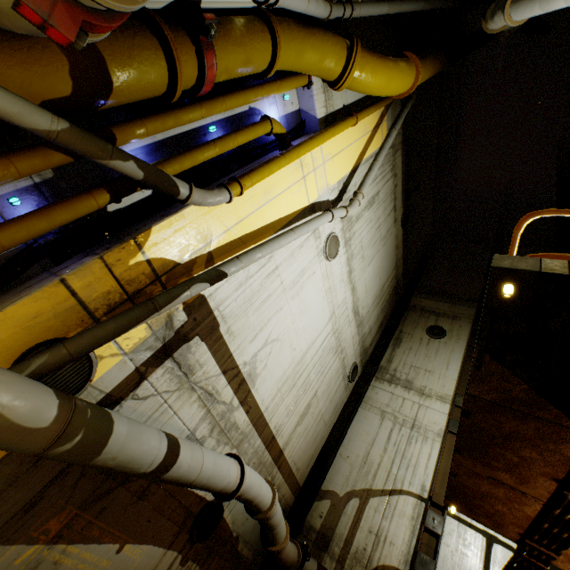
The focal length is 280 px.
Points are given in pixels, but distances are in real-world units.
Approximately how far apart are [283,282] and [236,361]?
202 centimetres

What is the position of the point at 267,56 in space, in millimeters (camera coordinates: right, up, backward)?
(-291, 3823, -4770)

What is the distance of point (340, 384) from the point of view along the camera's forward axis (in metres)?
10.5

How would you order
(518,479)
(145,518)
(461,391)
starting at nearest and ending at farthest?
1. (518,479)
2. (145,518)
3. (461,391)

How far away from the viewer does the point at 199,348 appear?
4.92 meters

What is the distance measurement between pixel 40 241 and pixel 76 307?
84 cm

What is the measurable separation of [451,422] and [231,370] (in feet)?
27.5

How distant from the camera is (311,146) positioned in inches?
229

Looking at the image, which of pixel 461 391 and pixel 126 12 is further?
pixel 461 391

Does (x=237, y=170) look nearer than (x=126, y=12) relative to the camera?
No

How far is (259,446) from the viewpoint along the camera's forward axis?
6.91 meters

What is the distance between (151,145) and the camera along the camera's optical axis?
4.15 metres

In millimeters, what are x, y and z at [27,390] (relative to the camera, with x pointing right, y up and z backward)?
(-1991, -815, -2201)

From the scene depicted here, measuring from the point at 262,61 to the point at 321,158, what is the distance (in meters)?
2.61

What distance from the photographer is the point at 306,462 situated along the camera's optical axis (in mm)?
9258

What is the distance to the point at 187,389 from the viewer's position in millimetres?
4859

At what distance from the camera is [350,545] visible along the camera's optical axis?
26.2 feet

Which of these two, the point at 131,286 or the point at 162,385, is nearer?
the point at 131,286

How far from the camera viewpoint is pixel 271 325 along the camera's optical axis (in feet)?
21.2

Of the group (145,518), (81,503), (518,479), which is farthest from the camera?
(145,518)

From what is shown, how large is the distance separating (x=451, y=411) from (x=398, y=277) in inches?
255

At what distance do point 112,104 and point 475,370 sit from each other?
531 cm

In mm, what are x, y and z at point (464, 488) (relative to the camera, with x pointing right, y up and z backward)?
(3244, -3679, -5152)
